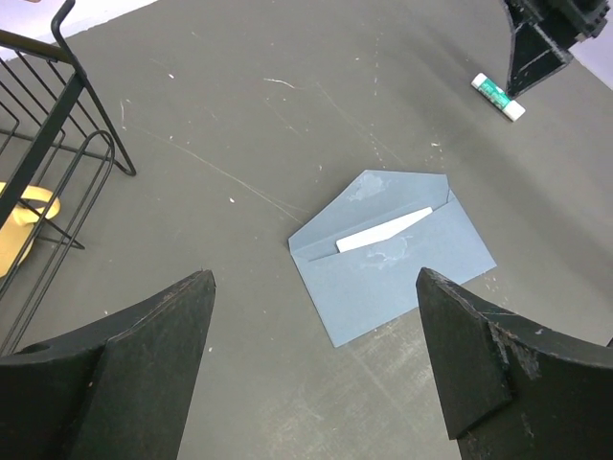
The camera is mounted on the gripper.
The small translucent white cap at (x=513, y=110) and the blue-grey envelope at (x=360, y=287) sit about 34.0 centimetres from each other.
Comparing the yellow cup with the small translucent white cap at (x=513, y=110), the object at greater depth is the small translucent white cap.
Measured across, the blue-grey envelope comes to 15.3 centimetres.
The distance from the camera to the white-and-green glue stick is 52.2 centimetres.
